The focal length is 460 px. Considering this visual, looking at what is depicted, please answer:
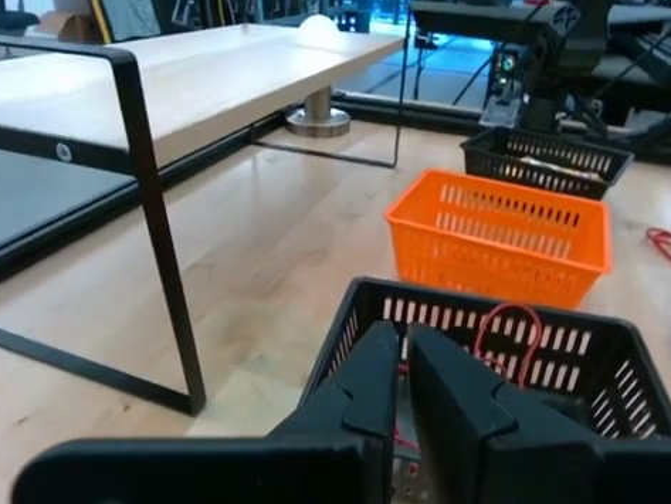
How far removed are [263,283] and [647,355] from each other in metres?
0.26

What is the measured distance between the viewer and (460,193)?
0.41m

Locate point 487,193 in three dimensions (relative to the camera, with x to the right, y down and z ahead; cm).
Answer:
(13.3, -5.1, 39.7)

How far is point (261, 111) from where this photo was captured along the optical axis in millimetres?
261

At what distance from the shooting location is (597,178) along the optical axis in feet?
1.61

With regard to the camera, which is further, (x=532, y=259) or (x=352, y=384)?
(x=532, y=259)

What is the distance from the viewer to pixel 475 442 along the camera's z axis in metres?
0.06

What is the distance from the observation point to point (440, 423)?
3.07 inches

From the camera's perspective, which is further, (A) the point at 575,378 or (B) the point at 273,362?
(B) the point at 273,362

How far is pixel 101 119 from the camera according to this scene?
207 millimetres

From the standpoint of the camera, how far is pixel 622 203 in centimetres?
50.0

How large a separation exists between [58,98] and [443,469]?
0.26 metres

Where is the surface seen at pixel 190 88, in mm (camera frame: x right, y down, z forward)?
(-82, -93, 266)

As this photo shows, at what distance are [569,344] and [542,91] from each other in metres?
0.50

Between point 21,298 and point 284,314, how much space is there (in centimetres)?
19.2

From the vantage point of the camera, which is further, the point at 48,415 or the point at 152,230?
the point at 48,415

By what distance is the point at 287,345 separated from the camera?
304mm

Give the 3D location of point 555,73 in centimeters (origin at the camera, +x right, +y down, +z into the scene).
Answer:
(29.6, -24.1, 60.4)

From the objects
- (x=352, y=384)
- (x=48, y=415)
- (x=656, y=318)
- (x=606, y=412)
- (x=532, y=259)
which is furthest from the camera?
(x=656, y=318)

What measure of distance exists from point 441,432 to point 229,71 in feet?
0.95

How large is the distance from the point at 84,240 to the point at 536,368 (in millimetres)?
379

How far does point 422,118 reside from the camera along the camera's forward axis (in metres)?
0.73

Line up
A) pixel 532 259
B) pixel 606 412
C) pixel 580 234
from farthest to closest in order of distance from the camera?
pixel 580 234
pixel 532 259
pixel 606 412
